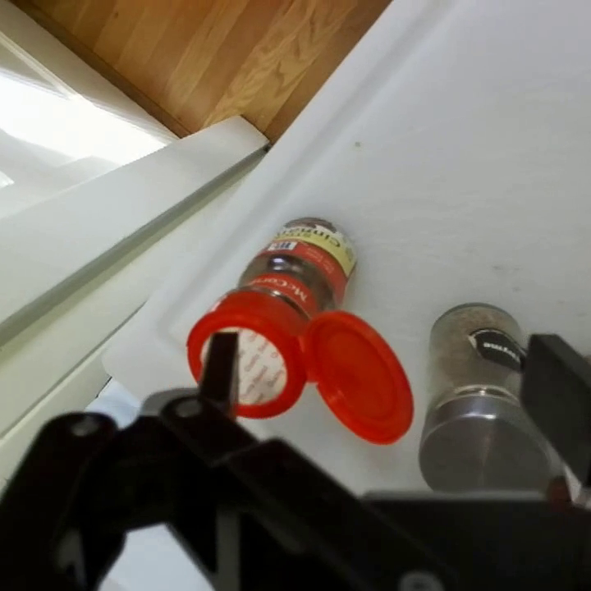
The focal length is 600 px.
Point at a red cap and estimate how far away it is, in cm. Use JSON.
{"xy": [333, 350], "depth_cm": 20.0}
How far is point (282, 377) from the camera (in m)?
0.200
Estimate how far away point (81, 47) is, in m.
1.294
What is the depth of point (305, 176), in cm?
28.7
